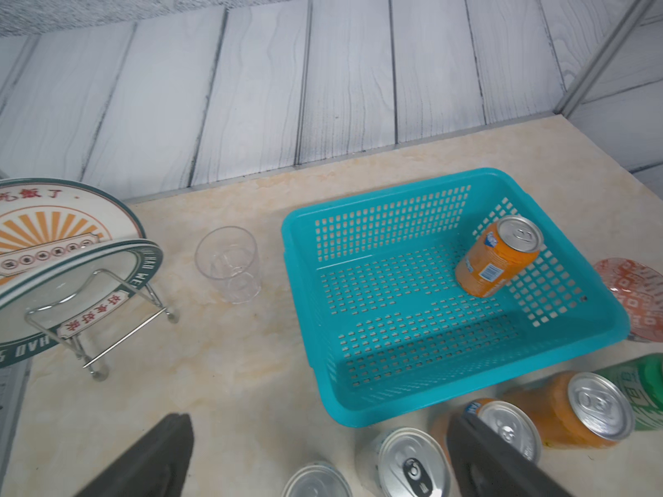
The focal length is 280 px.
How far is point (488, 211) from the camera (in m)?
0.427
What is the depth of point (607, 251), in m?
0.464
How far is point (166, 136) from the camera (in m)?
0.494
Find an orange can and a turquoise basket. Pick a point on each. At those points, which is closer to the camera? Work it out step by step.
Orange can: at (504, 249), depth ≈ 33.7 cm
Turquoise basket: at (407, 344), depth ≈ 39.0 cm
Compare the depths: 33.7 < 39.0
Closer: orange can
